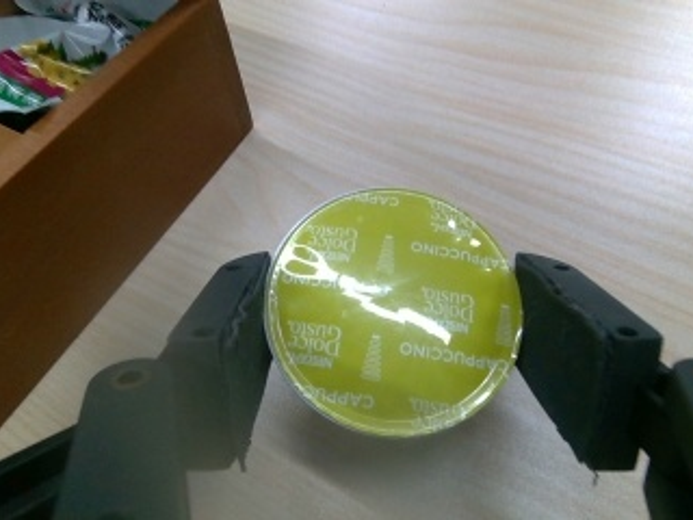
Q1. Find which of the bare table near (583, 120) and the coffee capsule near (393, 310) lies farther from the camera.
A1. The bare table

